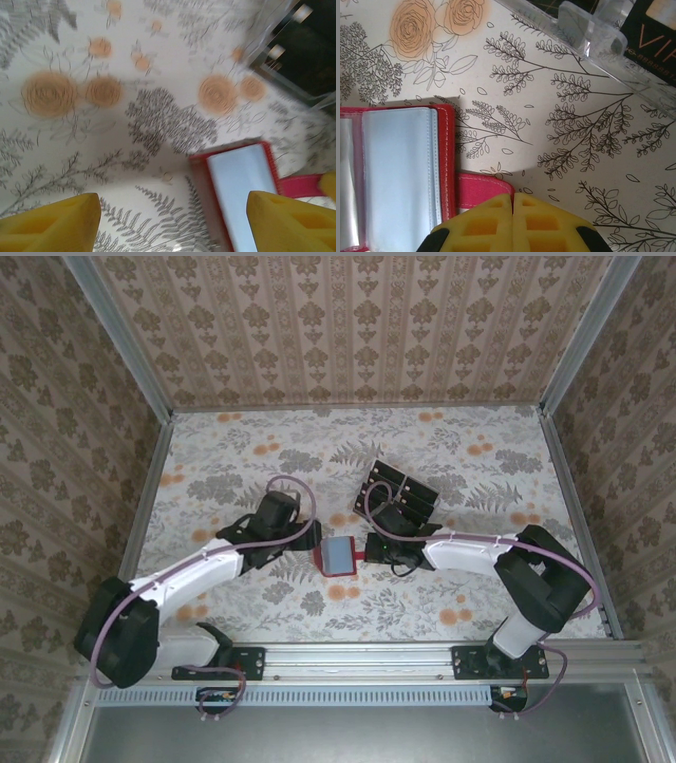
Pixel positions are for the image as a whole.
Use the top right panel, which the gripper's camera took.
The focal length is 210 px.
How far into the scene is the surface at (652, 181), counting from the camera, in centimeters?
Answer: 8.8
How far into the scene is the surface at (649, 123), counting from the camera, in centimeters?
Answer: 8.8
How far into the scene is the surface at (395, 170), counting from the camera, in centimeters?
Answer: 12.8
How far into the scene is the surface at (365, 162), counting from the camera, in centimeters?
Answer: 13.7
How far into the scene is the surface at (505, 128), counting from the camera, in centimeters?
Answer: 11.3
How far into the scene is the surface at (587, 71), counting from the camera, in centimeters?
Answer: 9.6
